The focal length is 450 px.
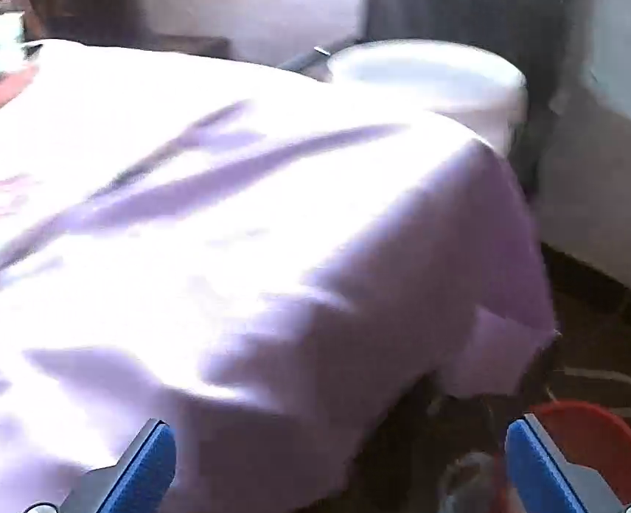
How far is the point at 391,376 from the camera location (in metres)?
0.238

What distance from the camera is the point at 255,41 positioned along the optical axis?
4.560ft

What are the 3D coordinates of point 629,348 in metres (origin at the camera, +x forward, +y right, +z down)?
(0.971, 0.824, 0.225)

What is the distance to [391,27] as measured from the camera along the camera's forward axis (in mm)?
859

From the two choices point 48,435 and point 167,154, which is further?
point 167,154

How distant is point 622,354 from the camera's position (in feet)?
3.161

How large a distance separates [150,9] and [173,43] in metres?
0.283

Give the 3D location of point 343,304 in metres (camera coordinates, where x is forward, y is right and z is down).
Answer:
(0.188, 0.011, 0.020)

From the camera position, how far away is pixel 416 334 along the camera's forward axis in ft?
0.806

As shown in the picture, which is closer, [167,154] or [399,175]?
[399,175]

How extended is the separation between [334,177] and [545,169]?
960 mm

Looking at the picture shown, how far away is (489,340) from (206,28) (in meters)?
1.530

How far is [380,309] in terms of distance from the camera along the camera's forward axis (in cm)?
20.5

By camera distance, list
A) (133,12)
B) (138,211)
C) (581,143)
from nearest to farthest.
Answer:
1. (138,211)
2. (581,143)
3. (133,12)

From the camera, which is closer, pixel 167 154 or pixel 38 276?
pixel 38 276

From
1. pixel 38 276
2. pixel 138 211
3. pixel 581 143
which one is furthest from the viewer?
pixel 581 143

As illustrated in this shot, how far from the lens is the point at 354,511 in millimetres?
791

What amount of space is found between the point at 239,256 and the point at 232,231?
0.021m

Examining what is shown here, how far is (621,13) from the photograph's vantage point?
662mm

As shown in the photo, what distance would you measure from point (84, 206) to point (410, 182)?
0.192 metres

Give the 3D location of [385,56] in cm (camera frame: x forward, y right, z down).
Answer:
(63.9, 10.2, -30.6)

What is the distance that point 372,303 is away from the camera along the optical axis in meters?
0.200

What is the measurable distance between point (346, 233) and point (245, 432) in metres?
0.098
